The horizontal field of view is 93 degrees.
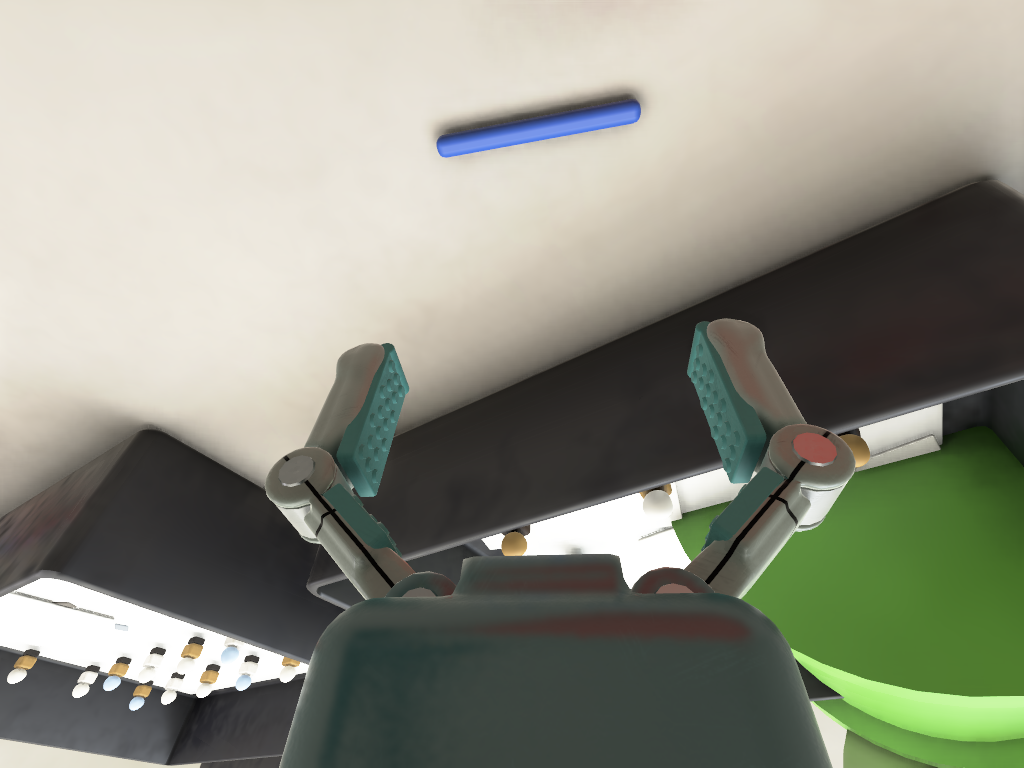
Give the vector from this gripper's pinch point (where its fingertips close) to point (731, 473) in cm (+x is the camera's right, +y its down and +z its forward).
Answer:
(3.6, 2.5, -2.4)

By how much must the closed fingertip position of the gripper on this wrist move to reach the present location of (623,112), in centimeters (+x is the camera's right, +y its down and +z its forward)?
(4.4, -11.9, 10.8)

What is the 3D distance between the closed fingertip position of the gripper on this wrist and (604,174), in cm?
17.7

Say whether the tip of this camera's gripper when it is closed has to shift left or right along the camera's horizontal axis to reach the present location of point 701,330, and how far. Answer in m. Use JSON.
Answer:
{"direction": "right", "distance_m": 0.035}

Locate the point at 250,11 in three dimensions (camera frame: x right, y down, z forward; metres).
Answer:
(-0.114, -0.162, 0.213)

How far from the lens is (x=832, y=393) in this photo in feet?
0.730

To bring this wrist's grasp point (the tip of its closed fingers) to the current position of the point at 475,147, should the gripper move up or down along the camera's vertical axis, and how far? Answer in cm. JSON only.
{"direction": "up", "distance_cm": 10.9}

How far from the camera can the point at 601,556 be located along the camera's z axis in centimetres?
6.5

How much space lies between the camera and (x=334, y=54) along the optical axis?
0.733ft

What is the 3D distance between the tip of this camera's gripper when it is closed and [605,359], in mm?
211

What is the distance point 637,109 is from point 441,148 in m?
0.095

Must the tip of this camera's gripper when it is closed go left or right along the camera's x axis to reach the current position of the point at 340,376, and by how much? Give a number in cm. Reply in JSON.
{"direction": "left", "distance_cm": 4.6}

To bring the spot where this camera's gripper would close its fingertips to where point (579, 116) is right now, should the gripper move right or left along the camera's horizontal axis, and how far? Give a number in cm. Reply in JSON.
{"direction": "right", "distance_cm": 2.4}

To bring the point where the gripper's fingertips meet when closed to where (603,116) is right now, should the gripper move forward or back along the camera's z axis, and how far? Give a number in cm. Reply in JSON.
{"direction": "forward", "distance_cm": 10.9}

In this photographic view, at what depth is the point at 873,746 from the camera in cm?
52.3

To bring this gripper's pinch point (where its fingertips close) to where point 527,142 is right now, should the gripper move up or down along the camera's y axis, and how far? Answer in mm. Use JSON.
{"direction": "up", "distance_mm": 111}

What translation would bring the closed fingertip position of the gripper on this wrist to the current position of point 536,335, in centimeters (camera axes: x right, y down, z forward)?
(0.9, -2.6, 21.6)

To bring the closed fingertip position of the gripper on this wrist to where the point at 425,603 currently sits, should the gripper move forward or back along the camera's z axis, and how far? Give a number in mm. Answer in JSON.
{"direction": "back", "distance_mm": 59}
